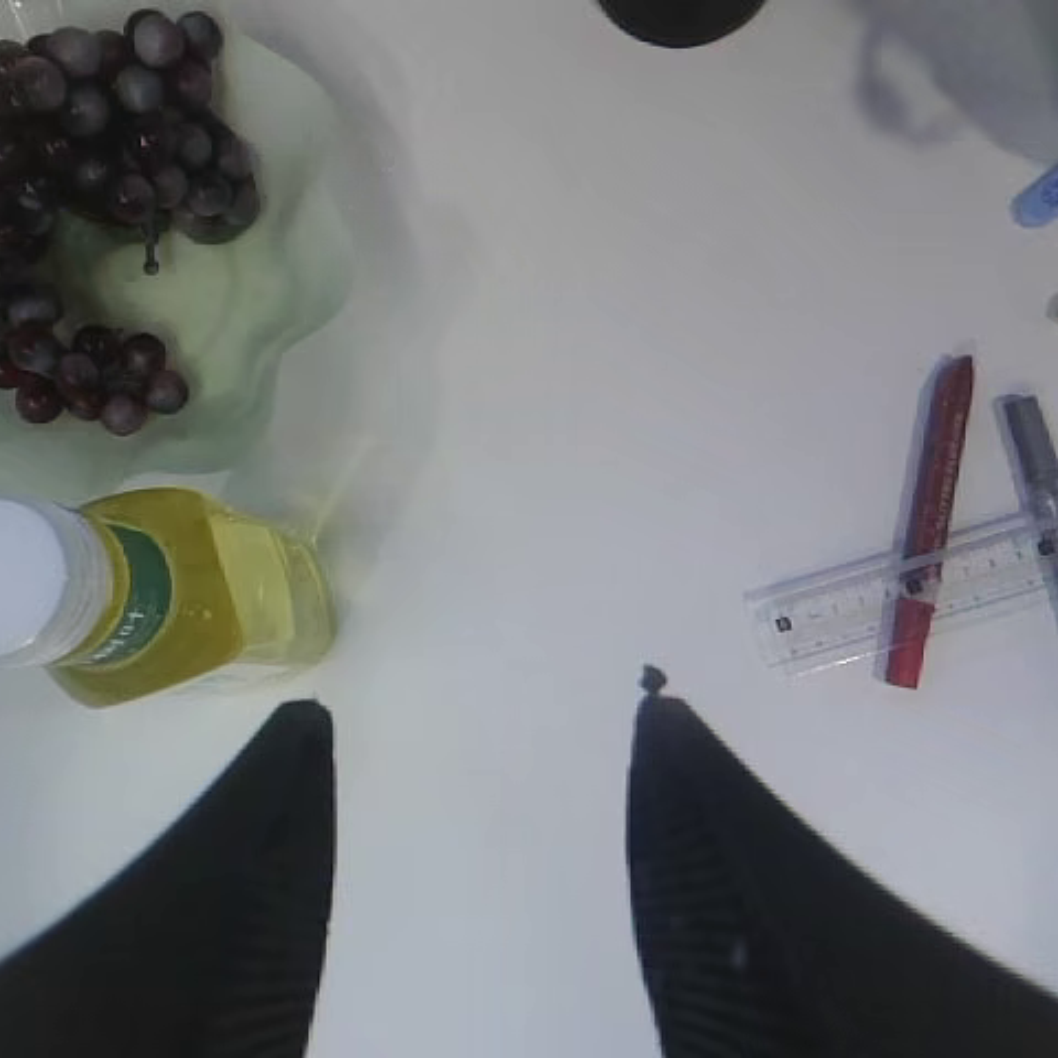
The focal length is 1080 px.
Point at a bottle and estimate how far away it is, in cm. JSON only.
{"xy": [137, 594], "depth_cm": 28.6}
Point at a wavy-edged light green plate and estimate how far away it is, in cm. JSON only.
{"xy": [234, 303], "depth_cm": 47.2}
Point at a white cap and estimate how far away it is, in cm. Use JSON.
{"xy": [9, 571], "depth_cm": 25.3}
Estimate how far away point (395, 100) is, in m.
0.481
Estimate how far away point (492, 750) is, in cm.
43.4
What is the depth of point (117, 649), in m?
0.290
